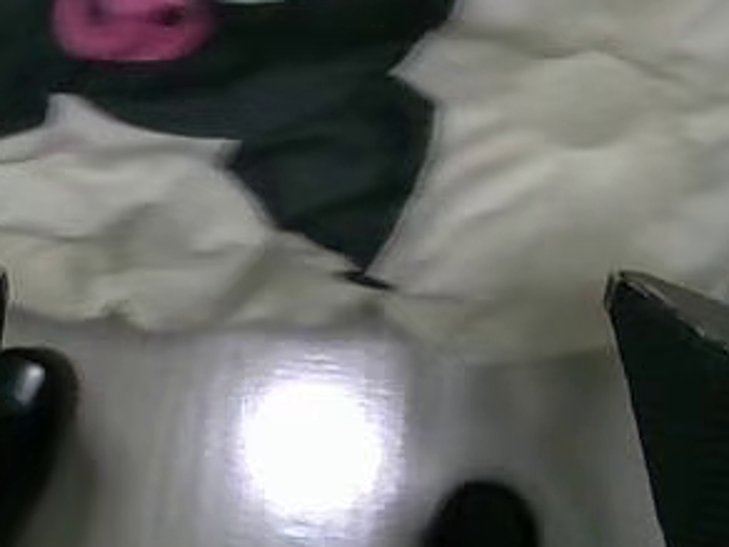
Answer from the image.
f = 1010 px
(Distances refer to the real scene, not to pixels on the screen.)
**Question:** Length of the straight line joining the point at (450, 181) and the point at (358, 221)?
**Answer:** 3.2 centimetres.

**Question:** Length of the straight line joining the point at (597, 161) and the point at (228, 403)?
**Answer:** 41.7 centimetres.

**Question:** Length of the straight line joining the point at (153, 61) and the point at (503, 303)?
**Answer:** 14.5 centimetres.

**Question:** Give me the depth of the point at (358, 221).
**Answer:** 31.4 centimetres.

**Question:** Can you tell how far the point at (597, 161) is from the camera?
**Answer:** 30.0 centimetres.

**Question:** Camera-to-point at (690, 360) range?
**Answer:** 10.1 centimetres.

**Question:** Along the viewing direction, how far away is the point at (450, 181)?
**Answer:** 30.1 centimetres.

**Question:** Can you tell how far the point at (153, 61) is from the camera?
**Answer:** 27.1 centimetres.

